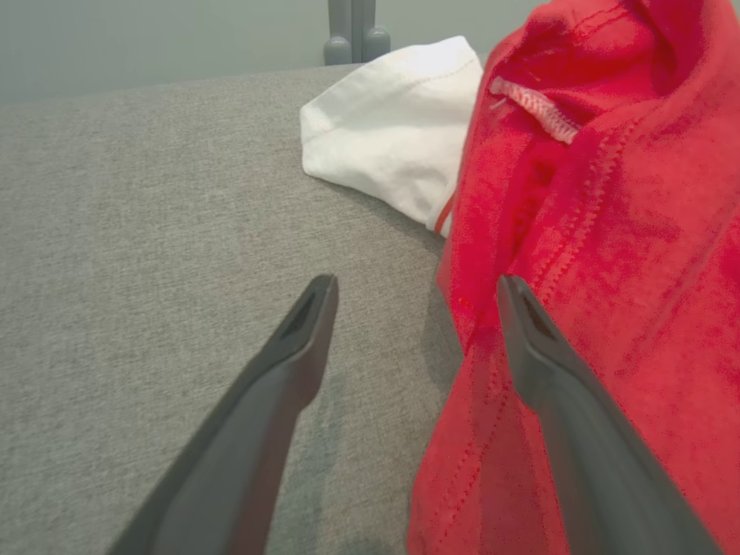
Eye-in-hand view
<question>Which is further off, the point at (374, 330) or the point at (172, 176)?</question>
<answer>The point at (172, 176).</answer>
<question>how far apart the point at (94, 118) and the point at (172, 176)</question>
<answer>~3.3 inches.</answer>
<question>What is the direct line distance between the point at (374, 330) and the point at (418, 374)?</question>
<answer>~1.0 inches.</answer>
